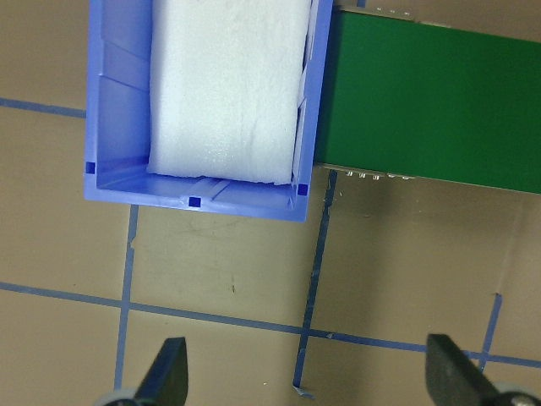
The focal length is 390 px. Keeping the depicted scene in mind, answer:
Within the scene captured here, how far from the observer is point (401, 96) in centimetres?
39.5

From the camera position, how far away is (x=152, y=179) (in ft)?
1.41

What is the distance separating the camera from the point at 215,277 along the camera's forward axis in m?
0.51

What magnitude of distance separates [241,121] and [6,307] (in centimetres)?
40.0

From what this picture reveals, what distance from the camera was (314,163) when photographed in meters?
0.41

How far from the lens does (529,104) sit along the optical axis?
1.289 ft

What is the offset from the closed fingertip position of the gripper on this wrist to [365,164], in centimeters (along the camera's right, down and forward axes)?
(8.4, -9.9, 24.6)

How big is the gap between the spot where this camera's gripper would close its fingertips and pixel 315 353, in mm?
389

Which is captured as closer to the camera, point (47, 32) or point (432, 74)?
point (432, 74)

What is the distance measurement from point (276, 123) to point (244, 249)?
0.537 ft

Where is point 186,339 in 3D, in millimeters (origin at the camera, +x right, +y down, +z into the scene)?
(-115, 179, 520)

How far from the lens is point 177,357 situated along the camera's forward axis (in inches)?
5.22

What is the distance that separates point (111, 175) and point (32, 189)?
0.19 metres

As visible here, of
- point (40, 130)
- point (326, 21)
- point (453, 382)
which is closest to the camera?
point (453, 382)

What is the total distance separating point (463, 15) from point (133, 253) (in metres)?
0.49

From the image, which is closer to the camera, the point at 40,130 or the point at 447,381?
the point at 447,381

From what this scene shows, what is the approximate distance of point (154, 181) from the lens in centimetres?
41.9

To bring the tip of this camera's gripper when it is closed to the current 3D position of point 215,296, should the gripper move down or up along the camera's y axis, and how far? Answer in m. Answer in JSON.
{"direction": "down", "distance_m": 0.062}

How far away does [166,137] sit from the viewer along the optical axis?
0.44m

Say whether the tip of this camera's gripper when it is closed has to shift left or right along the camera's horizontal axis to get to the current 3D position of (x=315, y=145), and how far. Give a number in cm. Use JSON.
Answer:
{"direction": "right", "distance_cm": 3.2}

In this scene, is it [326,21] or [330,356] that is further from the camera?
[330,356]

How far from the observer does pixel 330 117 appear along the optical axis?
1.313ft

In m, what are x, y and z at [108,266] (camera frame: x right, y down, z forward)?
(-0.212, 0.079, 0.505)

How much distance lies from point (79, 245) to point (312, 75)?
365mm

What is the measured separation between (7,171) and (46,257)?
118mm

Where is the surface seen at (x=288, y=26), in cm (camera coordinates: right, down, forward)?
(1.7, -19.2, 42.2)

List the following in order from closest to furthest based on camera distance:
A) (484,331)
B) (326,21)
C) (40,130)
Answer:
1. (326,21)
2. (40,130)
3. (484,331)
